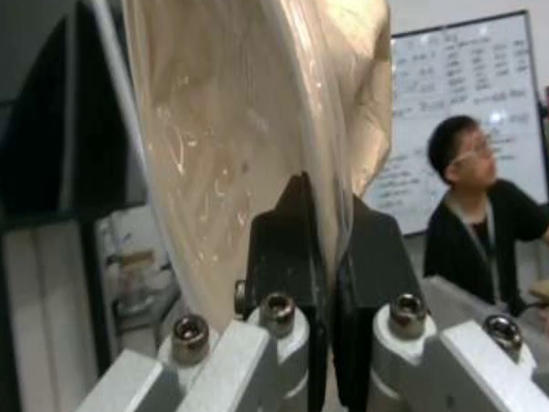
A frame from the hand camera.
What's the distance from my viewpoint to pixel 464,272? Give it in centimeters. 178.8 cm.
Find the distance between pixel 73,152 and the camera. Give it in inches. 41.8 in.
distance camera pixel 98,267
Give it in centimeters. 139.2 cm.
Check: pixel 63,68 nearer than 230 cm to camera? Yep.
